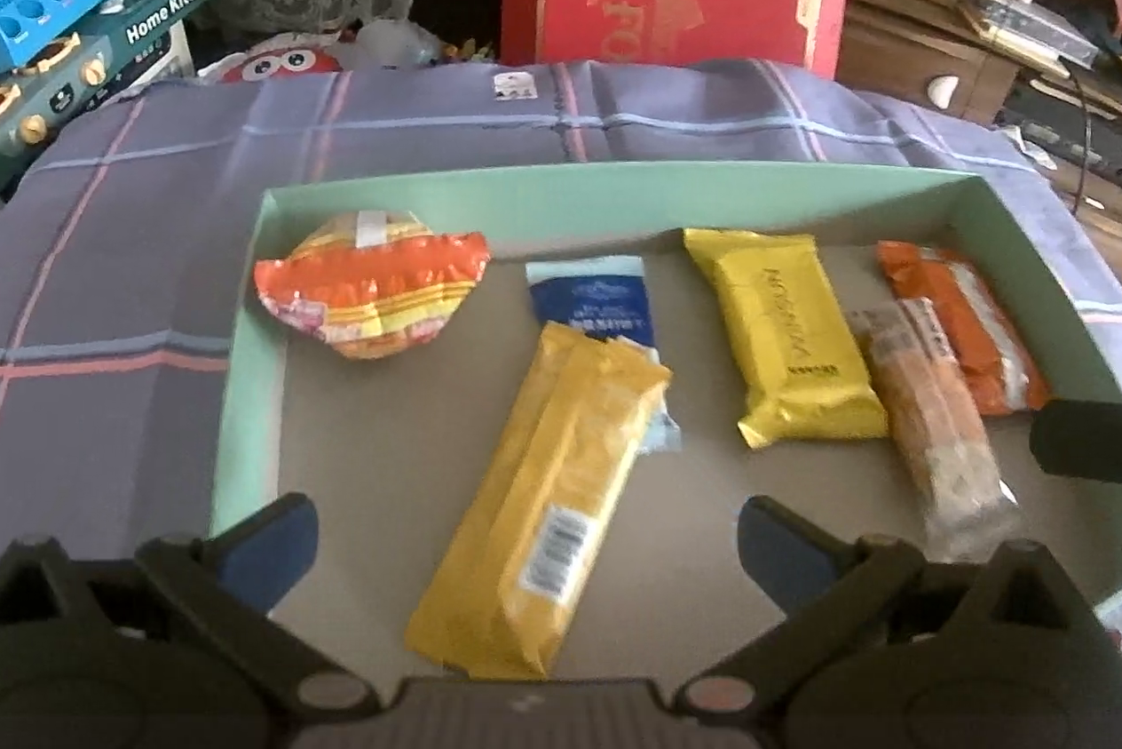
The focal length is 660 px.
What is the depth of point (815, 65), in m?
0.592
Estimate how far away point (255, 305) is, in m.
0.240
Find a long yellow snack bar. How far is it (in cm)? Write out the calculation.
Pixel: (549, 495)
Opposite edges: (483, 479), (605, 535)
Size in the image = √((605 - 483)² + (535 - 479)²) = 134 px
Actual size ≈ 4.7 cm
Distance from the camera = focal length · actual size / size in the image = 660 · 4.7 / 134 = 23.1 cm
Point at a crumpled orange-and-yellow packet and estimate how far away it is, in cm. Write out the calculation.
Pixel: (372, 290)
Opposite edges: (268, 259), (458, 307)
Size in the image = √((458 - 268)² + (307 - 259)²) = 196 px
Actual size ≈ 7.3 cm
Distance from the camera = focal length · actual size / size in the image = 660 · 7.3 / 196 = 24.6 cm
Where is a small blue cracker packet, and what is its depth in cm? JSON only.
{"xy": [589, 304], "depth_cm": 28.6}
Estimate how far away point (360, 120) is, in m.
0.393
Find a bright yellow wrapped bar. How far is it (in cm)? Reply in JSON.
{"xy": [794, 348], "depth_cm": 26.6}
